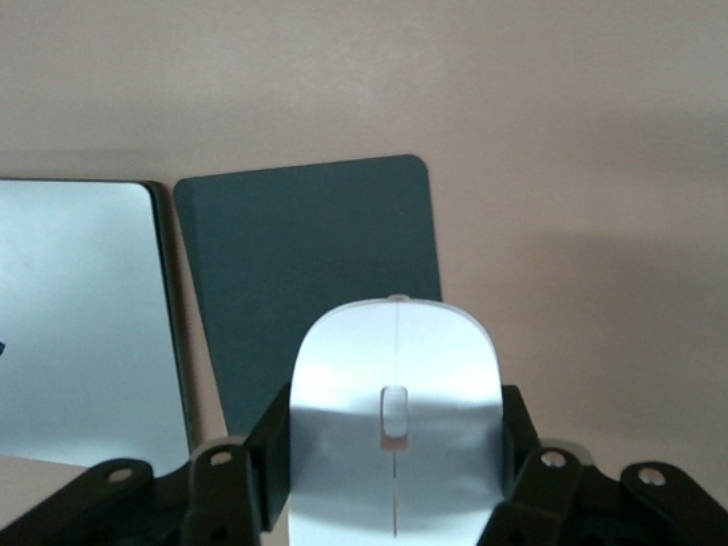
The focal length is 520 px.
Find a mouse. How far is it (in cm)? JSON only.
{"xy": [396, 399], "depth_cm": 13.0}
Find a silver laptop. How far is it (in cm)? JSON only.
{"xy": [90, 386], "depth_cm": 35.6}
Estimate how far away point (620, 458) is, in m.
0.305
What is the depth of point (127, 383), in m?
0.349
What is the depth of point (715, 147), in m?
0.257
